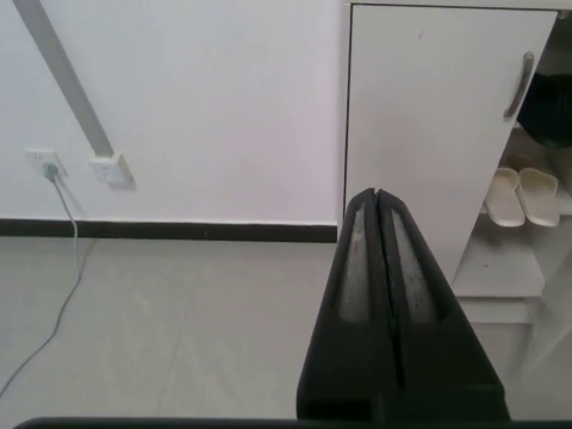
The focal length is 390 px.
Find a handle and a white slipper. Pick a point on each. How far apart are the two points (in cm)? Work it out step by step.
Handle: pixel (527, 69), depth ≈ 57.8 cm
White slipper: pixel (538, 184), depth ≈ 95.2 cm
Difference in the image plane ≈ 24.5 cm
Depth difference = 95.2 - 57.8 = 37.4 cm
Total distance = √(difference in the image plane² + depth difference²) = √(24.5² + 37.4²) = 44.7 cm
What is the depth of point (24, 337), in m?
1.099
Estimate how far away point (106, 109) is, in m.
0.991
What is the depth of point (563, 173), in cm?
99.2
